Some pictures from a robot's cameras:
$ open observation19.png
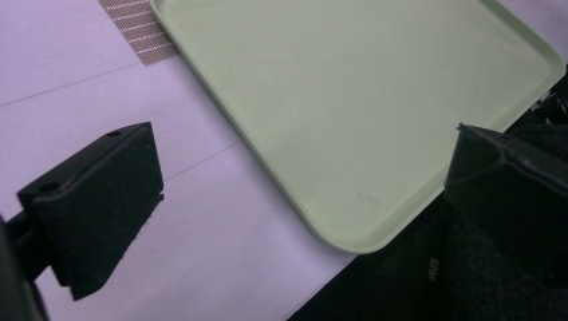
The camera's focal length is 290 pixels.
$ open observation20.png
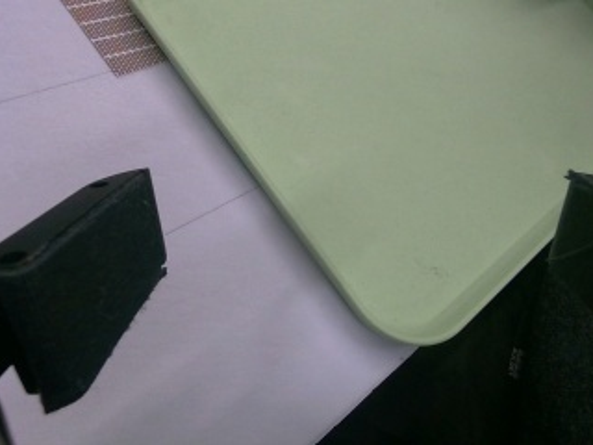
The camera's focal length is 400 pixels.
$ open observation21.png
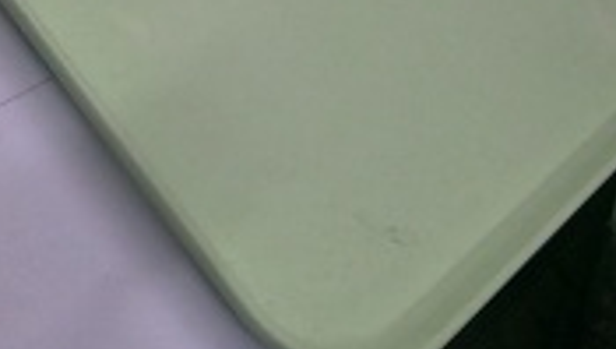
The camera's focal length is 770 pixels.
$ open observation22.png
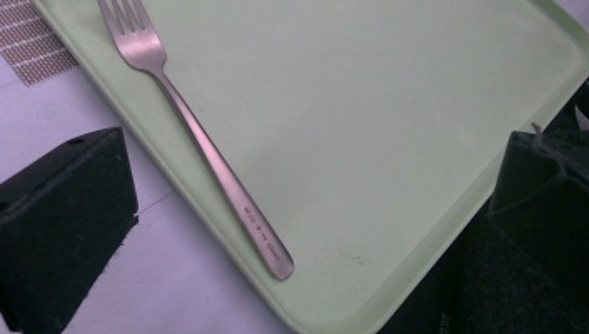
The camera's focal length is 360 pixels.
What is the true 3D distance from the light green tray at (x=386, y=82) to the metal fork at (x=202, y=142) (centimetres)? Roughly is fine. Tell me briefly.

I'd say 13 centimeters.

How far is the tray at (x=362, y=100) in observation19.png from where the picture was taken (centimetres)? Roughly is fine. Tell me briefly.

24 centimeters from the camera.

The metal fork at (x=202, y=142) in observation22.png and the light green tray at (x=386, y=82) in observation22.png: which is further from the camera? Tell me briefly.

The light green tray is the more distant one.

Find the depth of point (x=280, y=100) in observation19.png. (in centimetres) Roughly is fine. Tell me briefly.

22 centimeters.

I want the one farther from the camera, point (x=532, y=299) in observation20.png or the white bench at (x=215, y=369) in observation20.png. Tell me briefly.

It would be point (x=532, y=299) in observation20.png.

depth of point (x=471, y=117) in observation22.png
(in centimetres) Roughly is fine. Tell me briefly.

Roughly 26 centimeters.

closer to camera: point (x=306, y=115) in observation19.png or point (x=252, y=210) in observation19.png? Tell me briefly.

Going with point (x=252, y=210) in observation19.png.

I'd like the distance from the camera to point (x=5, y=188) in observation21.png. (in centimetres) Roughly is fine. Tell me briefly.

Around 17 centimeters.

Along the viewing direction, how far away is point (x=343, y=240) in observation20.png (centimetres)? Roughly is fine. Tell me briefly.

The depth is 19 centimeters.

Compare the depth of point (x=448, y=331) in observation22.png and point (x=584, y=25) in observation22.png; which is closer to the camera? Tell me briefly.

Point (x=448, y=331) in observation22.png is closer to the camera.

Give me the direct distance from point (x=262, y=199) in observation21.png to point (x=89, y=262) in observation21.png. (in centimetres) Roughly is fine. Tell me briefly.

My estimate is 5 centimeters.

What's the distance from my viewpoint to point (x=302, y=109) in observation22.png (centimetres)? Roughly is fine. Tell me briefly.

It's 22 centimeters away.

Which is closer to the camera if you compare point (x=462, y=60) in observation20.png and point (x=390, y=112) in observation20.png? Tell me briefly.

Pretty sure it's point (x=390, y=112) in observation20.png.

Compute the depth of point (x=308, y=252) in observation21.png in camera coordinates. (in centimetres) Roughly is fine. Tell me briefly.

Estimated at 19 centimeters.

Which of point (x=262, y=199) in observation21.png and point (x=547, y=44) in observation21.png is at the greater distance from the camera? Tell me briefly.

Point (x=547, y=44) in observation21.png is deeper.

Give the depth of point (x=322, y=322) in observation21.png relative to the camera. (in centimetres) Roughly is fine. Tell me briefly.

19 centimeters, roughly.

